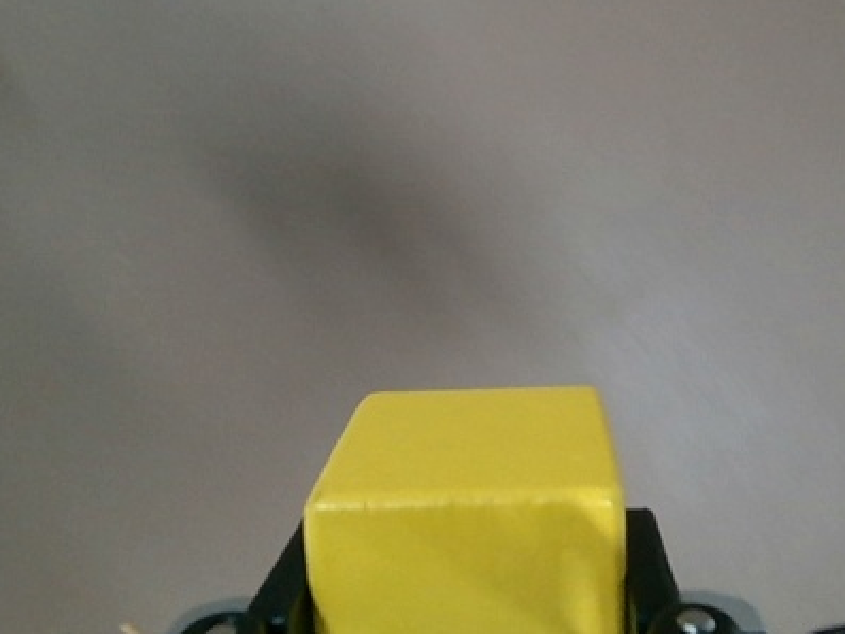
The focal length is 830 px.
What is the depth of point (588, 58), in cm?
38.2
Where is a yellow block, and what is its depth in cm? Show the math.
Pixel: (465, 511)
Edges: (309, 572), (622, 572)
Apparent size = 622 - 309 = 313 px
True size ≈ 4.8 cm
Depth = focal length · true size / apparent size = 830 · 4.8 / 313 = 12.7 cm
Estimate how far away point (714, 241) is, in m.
0.383
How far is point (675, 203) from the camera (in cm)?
38.3
